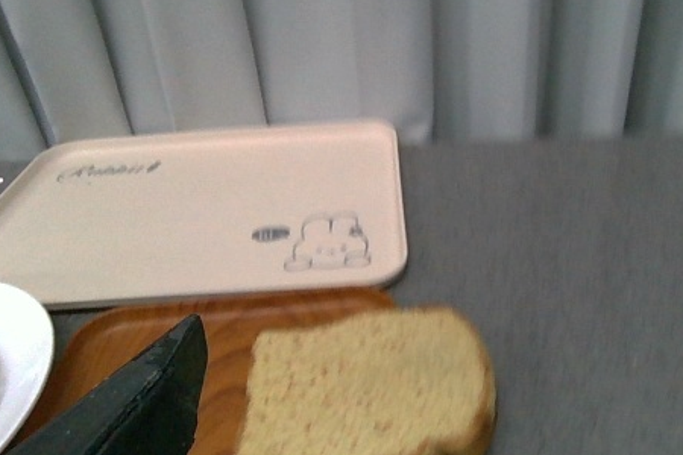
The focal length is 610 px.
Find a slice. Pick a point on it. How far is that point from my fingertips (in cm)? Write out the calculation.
Where the fingertips would meet: at (442, 329), depth: about 10.0 cm
Slice: at (371, 399), depth: about 33.1 cm
Ahead = object depth - fingertip depth = 33.1 - 10.0 = 23.1 cm
Right of the fingertips: about -2.1 cm
Down from the fingertips: about 9.1 cm
Distance = sqrt(ahead^2 + right^2 + down^2) = sqrt(23.1^2 + (-2.1)^2 + 9.1^2) = 24.9 cm
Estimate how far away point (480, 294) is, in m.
0.443
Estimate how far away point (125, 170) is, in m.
0.611
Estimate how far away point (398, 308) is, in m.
0.435
